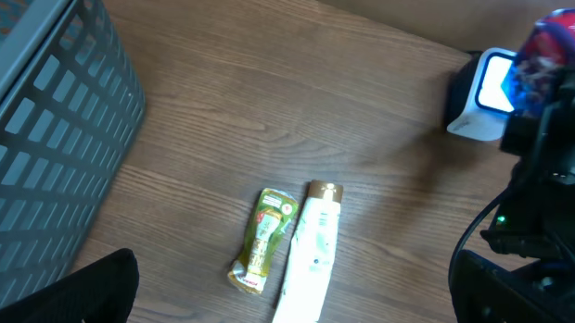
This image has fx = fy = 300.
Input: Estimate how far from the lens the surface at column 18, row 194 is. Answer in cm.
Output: 23.3cm.
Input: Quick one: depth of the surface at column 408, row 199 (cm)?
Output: 47.3cm.
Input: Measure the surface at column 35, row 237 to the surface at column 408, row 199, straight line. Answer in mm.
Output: 466mm.
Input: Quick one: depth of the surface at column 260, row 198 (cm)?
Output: 41.2cm.
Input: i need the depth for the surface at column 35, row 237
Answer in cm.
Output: 27.4cm.
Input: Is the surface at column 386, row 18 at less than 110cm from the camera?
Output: Yes.
